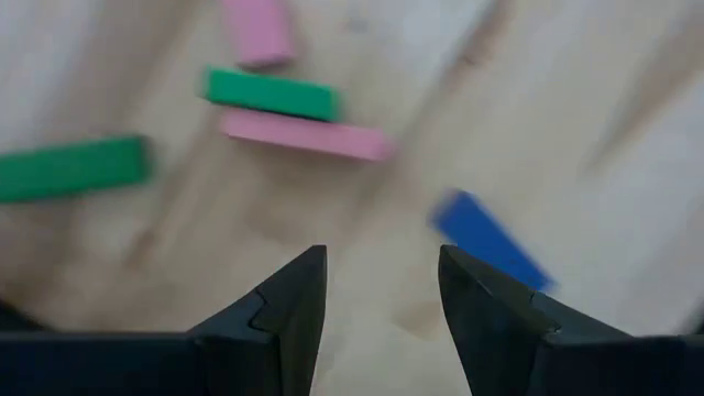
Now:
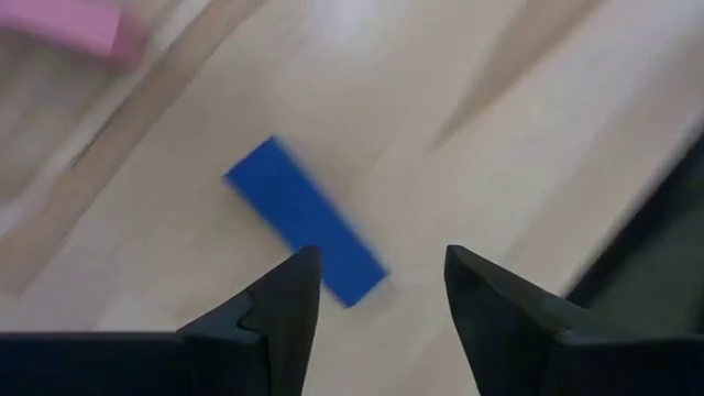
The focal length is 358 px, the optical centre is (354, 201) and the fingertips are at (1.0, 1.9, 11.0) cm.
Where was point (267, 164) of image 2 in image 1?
[462, 211]
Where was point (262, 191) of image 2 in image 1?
[459, 230]
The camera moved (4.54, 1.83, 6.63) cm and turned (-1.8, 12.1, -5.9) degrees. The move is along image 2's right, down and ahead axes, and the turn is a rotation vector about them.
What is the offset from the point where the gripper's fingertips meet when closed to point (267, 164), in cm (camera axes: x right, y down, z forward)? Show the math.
Match in image 1: (462, 211)
Lens distortion: small
Without the rotation = (462, 211) rotated by (1.8, -12.1, 5.9) degrees = (382, 206)
Disparity in x = 382 - 267 = 115 px
Pixels from centre = 382 - 354 = 28 px
Depth = (focal length * move right - pixels from centre * move ahead) / disparity = (358 * 4.54 - 28 * 6.63) / 115 = (1625.32 - 185.64) / 115 = 1439.68 / 115 = 12.5 cm
Right of the camera = (x - centre x) * depth / focal length = (267 - 354) * 12.5 / 358 = -3.0 cm
Down from the camera = (y - centre y) * depth / focal length = (164 - 201) * 12.5 / 358 = -1.3 cm
Offset = (right, down, depth) - fingertips = (-3.0, -1.3, 12.5) - (1.0, 1.9, 11.0) = (-4.0, -3.2, 1.5) cm
If I closed now, would that point be between the fingertips? no
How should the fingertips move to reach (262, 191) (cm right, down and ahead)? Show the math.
Match in image 1: (459, 230)
Lens distortion: small
Without the rotation = (459, 230) rotated by (1.8, -12.1, 5.9) degrees = (378, 224)
Disparity in x = 378 - 262 = 116 px
Pixels from centre = 378 - 354 = 24 px
Depth = (focal length * move right - pixels from centre * move ahead) / disparity = (358 * 4.54 - 24 * 6.63) / 116 = (1625.32 - 159.12) / 116 = 1466.2 / 116 = 12.6 cm
Right of the camera = (x - centre x) * depth / focal length = (262 - 354) * 12.6 / 358 = -3.2 cm
Down from the camera = (y - centre y) * depth / focal length = (191 - 201) * 12.6 / 358 = -0.4 cm
Offset = (right, down, depth) - fingertips = (-3.2, -0.4, 12.6) - (1.0, 1.9, 11.0) = (-4.2, -2.3, 1.6) cm
If I closed now, would that point be between the fingertips? no
